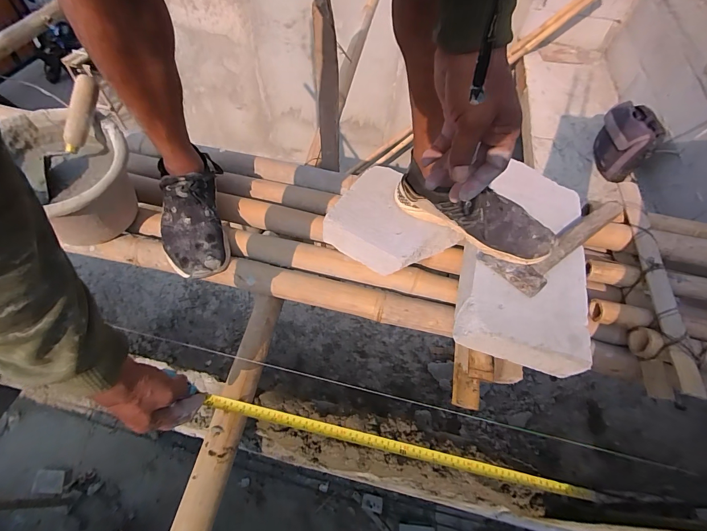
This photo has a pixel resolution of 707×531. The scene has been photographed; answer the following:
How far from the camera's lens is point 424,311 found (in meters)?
0.63

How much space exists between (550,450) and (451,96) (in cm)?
129.4

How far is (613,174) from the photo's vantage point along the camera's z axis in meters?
1.78

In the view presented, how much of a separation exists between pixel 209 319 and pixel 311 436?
3.021 ft

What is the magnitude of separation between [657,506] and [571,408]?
0.72 m

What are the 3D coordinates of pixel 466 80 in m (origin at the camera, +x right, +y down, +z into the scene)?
(0.101, -0.165, 0.299)

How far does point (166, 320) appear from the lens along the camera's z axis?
4.344 feet

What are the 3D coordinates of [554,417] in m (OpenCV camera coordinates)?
(0.709, 0.534, 1.182)

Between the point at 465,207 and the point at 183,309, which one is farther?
the point at 183,309

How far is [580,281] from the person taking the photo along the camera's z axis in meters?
0.60

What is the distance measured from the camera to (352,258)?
2.195ft

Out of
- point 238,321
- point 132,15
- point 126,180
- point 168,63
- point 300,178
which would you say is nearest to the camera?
point 132,15

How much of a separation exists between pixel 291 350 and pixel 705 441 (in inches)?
58.82

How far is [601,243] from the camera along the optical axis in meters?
0.73

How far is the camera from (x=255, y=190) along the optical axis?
0.77 metres

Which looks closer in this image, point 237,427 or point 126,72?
point 126,72

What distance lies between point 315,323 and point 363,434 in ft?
2.78

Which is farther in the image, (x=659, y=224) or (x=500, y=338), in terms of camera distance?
(x=659, y=224)

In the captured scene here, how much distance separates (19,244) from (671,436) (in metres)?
1.83

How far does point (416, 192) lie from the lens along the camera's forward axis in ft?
1.94

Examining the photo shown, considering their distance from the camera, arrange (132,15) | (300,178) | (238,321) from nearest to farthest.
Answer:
1. (132,15)
2. (300,178)
3. (238,321)

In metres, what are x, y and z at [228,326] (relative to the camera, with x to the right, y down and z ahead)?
(-0.499, 0.242, 1.341)

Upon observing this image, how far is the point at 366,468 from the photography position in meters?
0.58
